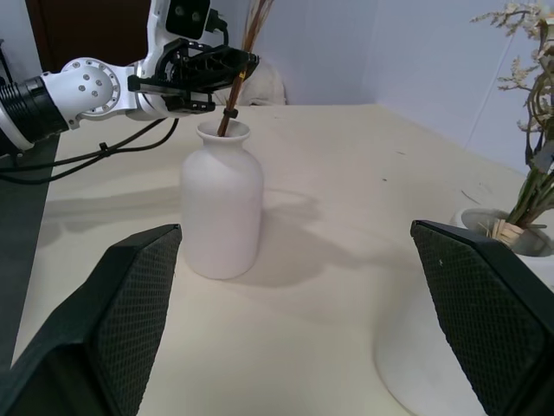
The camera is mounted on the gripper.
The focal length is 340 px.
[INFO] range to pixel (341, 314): 12.2 in
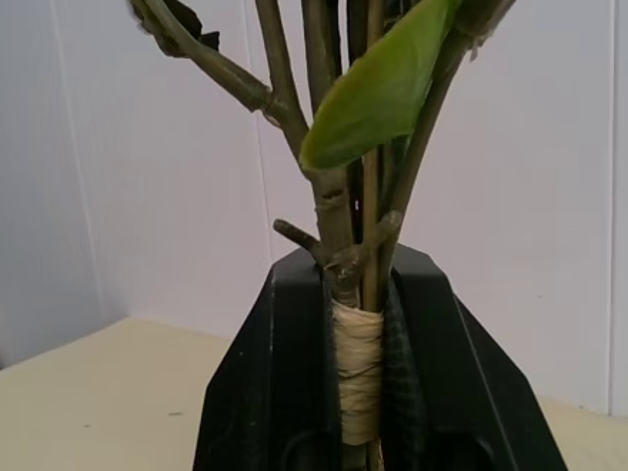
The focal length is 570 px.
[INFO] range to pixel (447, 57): 2.8 in
